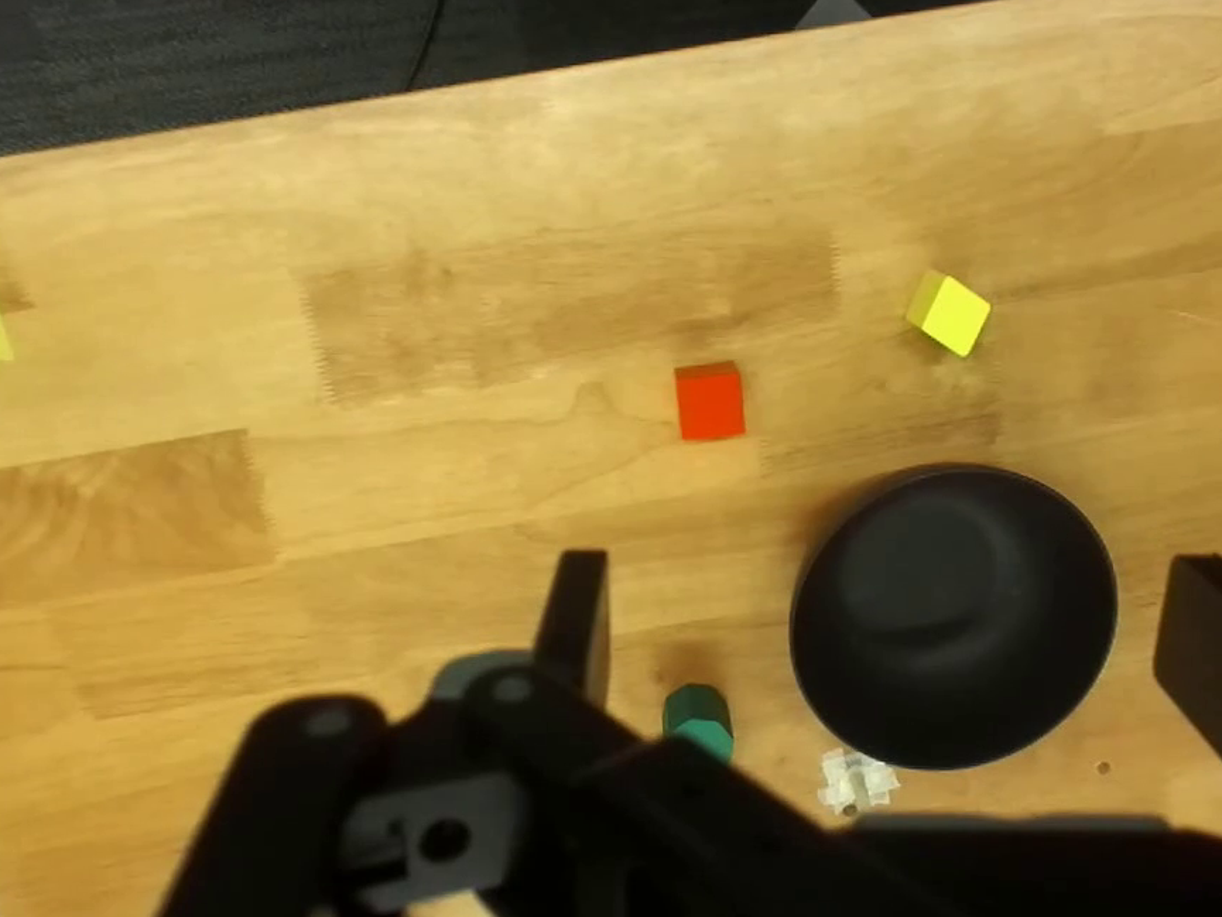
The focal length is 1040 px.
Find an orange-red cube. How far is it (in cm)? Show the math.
Position in the image: (711, 389)
Edge pixels: (707, 365), (713, 438)
Span in pixels = √((713 − 707)² + (438 − 365)²) = 73 px
True span ≈ 3.8 cm
Distance from the camera = focal length × true span ÷ span in pixels = 1040 × 3.8 ÷ 73 = 54.1 cm
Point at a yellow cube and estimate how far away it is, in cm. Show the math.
Position in the image: (948, 311)
Edge pixels: (917, 291), (980, 332)
Span in pixels = √((980 − 917)² + (332 − 291)²) = 75 px
True span ≈ 3.8 cm
Distance from the camera = focal length × true span ÷ span in pixels = 1040 × 3.8 ÷ 75 = 52.7 cm
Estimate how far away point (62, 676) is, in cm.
58.6
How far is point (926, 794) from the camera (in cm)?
63.6
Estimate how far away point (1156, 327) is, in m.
0.553
